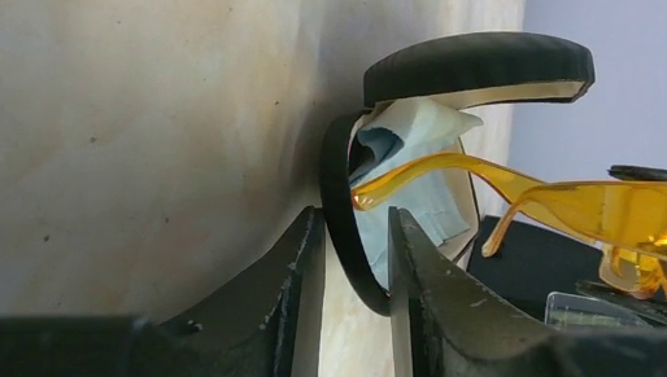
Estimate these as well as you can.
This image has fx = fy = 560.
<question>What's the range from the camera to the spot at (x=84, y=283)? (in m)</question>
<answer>0.093 m</answer>
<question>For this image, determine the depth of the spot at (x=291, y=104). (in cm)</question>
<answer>14.8 cm</answer>
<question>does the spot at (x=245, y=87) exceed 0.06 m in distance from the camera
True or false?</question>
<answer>True</answer>
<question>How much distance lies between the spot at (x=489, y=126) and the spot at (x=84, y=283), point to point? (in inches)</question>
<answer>17.8 in</answer>
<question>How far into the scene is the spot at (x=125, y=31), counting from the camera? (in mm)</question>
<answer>92 mm</answer>
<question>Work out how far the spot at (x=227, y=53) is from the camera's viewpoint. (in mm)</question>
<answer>118 mm</answer>
